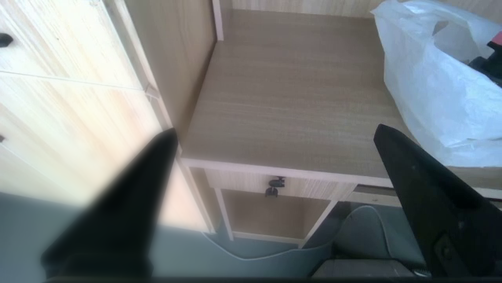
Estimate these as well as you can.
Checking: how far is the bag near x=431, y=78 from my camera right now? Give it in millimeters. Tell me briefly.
Close to 355 millimetres.
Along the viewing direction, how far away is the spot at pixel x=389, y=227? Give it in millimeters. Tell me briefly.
Roughly 1088 millimetres from the viewpoint.
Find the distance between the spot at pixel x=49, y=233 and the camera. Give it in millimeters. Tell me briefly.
Depth: 1087 millimetres.
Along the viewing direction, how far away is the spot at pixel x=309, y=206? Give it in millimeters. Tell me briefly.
Estimated at 871 millimetres.
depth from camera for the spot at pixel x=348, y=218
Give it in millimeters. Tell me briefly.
Somewhere near 1105 millimetres.
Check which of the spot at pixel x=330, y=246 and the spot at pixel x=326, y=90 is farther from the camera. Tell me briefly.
The spot at pixel x=330, y=246 is deeper.
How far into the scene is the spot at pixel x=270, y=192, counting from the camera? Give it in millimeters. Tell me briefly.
About 490 millimetres.
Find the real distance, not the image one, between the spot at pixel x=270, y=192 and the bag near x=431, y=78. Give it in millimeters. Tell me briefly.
They're about 308 millimetres apart.
